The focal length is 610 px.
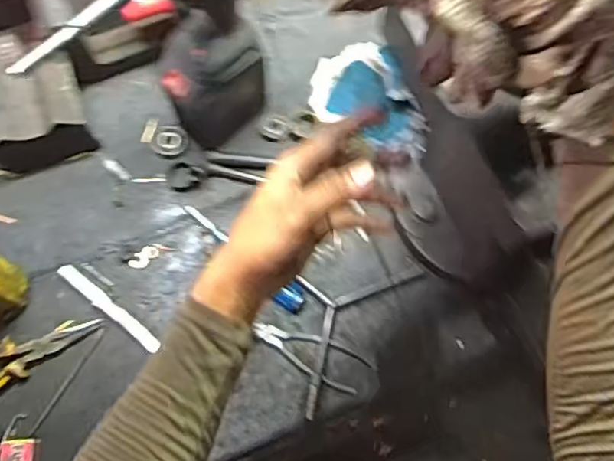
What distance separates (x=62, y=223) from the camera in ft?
2.636

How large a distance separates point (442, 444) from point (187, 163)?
47.5cm

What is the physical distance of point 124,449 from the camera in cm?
44.1

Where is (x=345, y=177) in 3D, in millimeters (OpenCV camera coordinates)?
(26, -36, 420)

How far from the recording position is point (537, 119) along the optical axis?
1.087 feet

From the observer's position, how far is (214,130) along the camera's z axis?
2.360 feet

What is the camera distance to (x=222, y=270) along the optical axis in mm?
440

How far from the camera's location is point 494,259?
670mm

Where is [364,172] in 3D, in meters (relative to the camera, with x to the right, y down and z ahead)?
(0.040, -0.039, 0.419)

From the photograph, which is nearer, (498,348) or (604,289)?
(604,289)

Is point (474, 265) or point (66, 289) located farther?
point (66, 289)

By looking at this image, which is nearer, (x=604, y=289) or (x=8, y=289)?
(x=604, y=289)

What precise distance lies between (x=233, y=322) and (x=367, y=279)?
0.330 meters

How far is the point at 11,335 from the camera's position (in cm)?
76.3

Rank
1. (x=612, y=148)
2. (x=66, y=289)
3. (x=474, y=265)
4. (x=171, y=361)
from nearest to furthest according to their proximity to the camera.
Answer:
1. (x=612, y=148)
2. (x=171, y=361)
3. (x=474, y=265)
4. (x=66, y=289)

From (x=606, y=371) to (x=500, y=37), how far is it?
20.0cm

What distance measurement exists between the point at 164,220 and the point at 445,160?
1.183 feet

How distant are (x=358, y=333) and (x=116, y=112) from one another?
0.439 metres

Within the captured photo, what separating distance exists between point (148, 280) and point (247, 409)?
0.656 feet

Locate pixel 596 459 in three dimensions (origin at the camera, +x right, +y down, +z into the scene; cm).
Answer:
(17.3, 13.7, 36.5)

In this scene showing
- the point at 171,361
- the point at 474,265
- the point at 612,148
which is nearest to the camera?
the point at 612,148

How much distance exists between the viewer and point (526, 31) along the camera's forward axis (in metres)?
0.318

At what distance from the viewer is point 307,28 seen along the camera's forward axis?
35.06 inches
